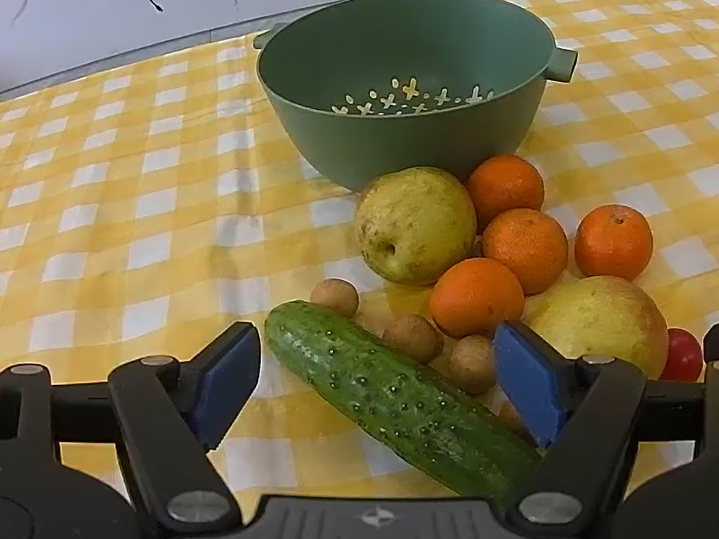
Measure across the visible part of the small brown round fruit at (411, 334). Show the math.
Actual size ≈ 2.7 cm
Endpoints: (390, 322), (440, 351)
Size in pixels = √((440 − 390)² + (351 − 322)²) = 58 px
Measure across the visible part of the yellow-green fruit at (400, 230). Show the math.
Actual size ≈ 6.2 cm
Endpoints: (357, 242), (474, 212)
Size in pixels = √((474 − 357)² + (242 − 212)²) = 121 px
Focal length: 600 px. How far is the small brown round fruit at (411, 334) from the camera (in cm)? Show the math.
Distance from the camera = focal length × actual size ÷ size in pixels = 600 × 2.7 ÷ 58 = 27.9 cm
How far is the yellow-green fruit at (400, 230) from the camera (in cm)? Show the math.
Distance from the camera = focal length × actual size ÷ size in pixels = 600 × 6.2 ÷ 121 = 30.7 cm
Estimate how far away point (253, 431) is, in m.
0.261
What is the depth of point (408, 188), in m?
0.300
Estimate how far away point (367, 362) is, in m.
0.246
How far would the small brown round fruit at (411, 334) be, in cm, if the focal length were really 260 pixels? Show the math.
Distance from the camera = focal length × actual size ÷ size in pixels = 260 × 2.7 ÷ 58 = 12.1 cm
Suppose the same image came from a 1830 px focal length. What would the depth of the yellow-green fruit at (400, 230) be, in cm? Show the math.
Distance from the camera = focal length × actual size ÷ size in pixels = 1830 × 6.2 ÷ 121 = 93.8 cm
